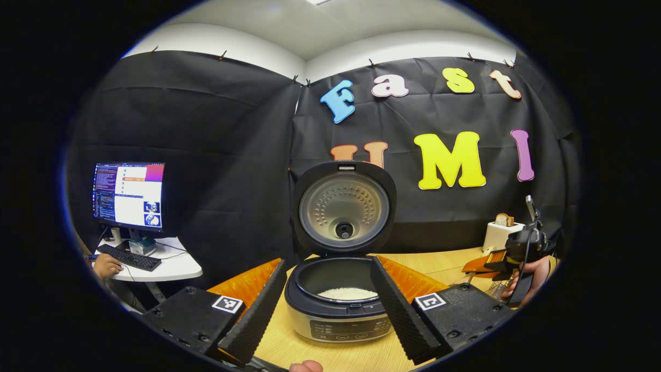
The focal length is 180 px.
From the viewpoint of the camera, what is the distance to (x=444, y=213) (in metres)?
0.638

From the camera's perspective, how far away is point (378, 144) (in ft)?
2.736

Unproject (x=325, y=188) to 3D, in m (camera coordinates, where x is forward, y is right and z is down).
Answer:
(0.343, -0.010, 0.006)

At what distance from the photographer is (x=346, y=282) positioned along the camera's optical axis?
0.371 m

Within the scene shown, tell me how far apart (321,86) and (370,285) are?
4.232 feet

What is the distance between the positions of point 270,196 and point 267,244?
31.9 cm

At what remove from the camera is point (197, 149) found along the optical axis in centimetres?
63.6

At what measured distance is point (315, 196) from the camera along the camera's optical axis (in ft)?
1.146

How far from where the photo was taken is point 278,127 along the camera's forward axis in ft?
3.172

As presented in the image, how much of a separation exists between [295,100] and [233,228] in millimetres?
1010

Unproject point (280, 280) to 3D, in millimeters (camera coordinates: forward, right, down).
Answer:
(118, -41, 88)

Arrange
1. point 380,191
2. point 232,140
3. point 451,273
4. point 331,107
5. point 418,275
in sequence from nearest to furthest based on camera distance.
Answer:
point 418,275
point 380,191
point 451,273
point 232,140
point 331,107

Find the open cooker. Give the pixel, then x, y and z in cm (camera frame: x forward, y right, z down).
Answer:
[339, 311], at (17.0, 1.2, 18.7)

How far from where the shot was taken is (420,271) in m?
0.498

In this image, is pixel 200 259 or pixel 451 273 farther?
pixel 200 259

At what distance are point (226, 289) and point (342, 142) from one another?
93.4 cm

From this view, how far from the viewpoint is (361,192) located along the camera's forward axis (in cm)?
34.4

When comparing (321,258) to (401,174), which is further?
(401,174)
